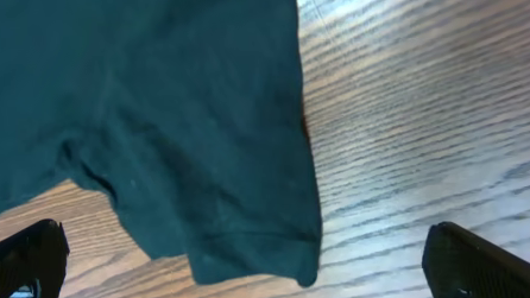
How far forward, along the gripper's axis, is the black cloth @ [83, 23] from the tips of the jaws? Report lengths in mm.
Roughly 131 millimetres ahead of the tips.
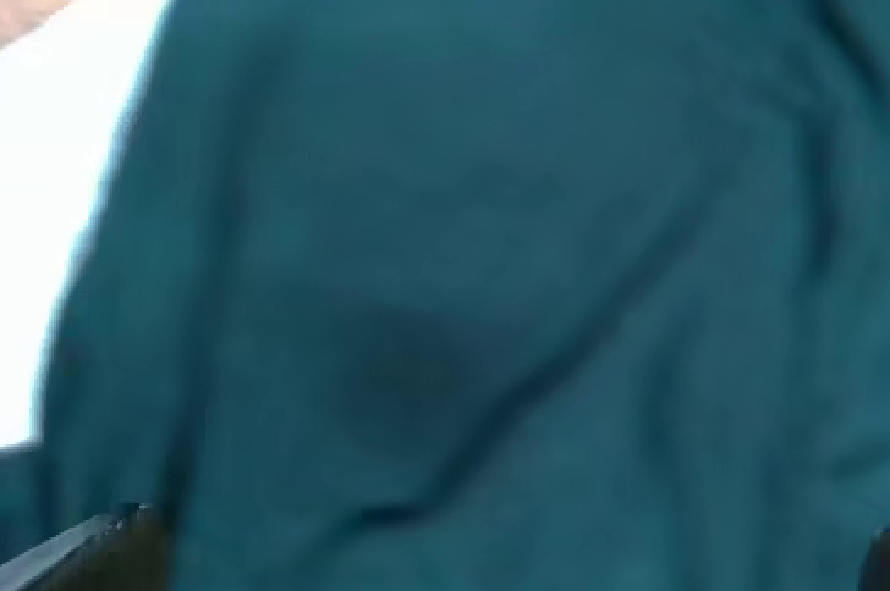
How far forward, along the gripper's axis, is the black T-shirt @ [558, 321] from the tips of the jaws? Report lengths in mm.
Roughly 122 millimetres ahead of the tips.
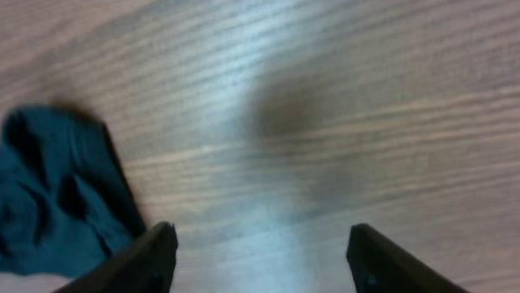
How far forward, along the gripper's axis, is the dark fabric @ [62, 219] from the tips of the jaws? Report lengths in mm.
Roughly 105 millimetres ahead of the tips.
